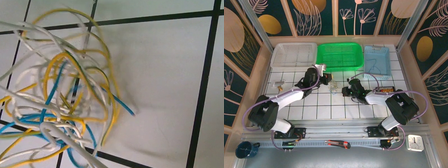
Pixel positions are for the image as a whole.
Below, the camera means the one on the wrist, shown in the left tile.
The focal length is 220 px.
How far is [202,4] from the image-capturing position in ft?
0.455

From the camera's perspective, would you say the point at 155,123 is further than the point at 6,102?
No

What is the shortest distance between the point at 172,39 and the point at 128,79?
39 millimetres

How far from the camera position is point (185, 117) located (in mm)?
127

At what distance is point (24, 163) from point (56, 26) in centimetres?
12.8

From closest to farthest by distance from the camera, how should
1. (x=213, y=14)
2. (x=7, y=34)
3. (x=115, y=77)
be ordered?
(x=213, y=14) → (x=115, y=77) → (x=7, y=34)

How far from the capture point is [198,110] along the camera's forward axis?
123 millimetres

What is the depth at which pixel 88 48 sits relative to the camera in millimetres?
185

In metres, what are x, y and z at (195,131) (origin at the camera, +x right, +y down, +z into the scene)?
(0.047, 0.027, 0.121)

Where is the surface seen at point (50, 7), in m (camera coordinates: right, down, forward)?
(-0.062, -0.076, 0.230)

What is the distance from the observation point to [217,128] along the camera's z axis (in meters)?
0.115

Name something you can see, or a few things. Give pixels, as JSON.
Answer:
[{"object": "cables", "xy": [55, 110]}]

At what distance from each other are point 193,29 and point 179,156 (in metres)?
0.078

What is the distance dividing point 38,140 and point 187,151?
0.424ft

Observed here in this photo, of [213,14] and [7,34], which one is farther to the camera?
[7,34]

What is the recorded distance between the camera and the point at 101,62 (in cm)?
17.4

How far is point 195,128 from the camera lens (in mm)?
122

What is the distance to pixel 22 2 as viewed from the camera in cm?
26.4
